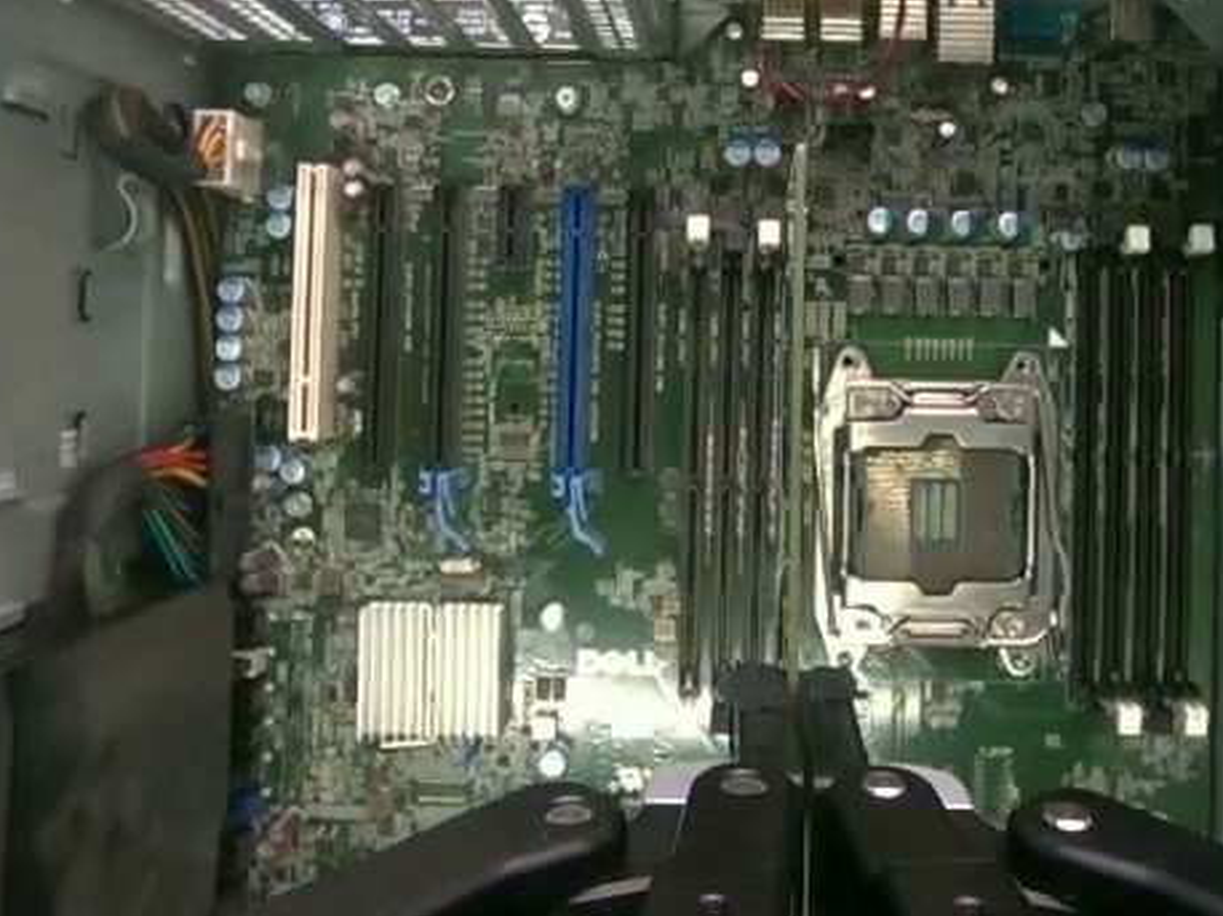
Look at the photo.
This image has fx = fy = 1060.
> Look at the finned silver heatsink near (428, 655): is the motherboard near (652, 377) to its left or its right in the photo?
Right
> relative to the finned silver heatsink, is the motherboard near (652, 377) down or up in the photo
Up
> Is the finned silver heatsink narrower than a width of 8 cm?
Yep
